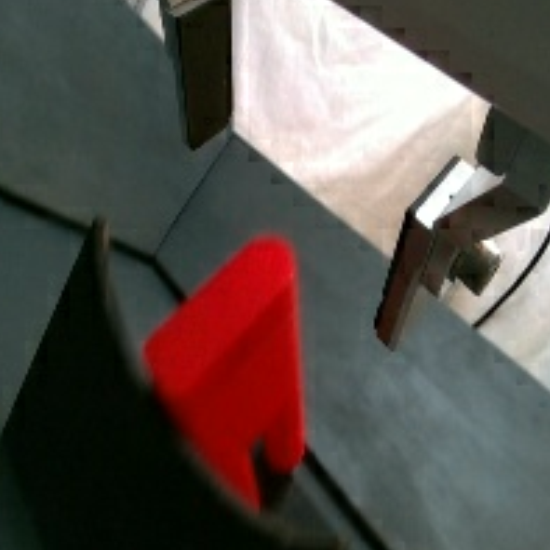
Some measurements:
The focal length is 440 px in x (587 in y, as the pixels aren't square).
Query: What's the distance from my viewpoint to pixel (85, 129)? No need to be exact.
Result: about 40 cm
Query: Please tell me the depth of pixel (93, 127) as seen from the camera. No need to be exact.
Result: about 41 cm
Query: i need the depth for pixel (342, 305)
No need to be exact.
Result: about 43 cm
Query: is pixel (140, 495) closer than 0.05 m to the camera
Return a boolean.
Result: false
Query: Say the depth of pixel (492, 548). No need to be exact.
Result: about 30 cm
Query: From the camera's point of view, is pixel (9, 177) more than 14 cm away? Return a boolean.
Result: true
